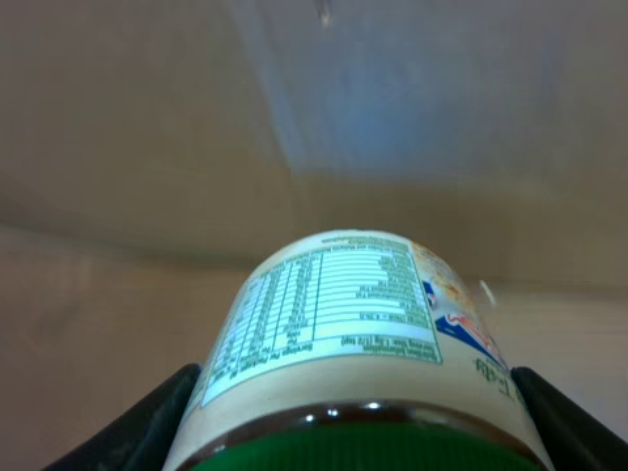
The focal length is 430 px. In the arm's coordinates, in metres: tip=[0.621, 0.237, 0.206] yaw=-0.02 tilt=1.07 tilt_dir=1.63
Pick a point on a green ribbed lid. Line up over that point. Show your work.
Green ribbed lid: pixel (357, 446)
Spot straight below the gripper: (369, 389)
Error right in the picture: about 0.003 m
Error up in the picture: about -0.017 m
Picture right, in the arm's axes = (cos(yaw), sin(yaw)) = (cos(-0.02), sin(-0.02)) = (1.000, -0.020)
Picture up, in the arm's axes = (-sin(yaw), cos(yaw)) = (0.020, 1.000)
Move = error right * picture right + error up * picture up = 0.003 * (1.000, -0.020) + (-0.017) * (0.020, 1.000) = (0.003, -0.017) m
Goal = tip + move = (0.621, 0.237) + (0.003, -0.017) = (0.624, 0.220) m
Length of the move = sqrt(0.003^2 + (-0.017)^2) = 0.017 m
Lined up before moving (within 0.02 m)? 0.017 < 0.02, so yes
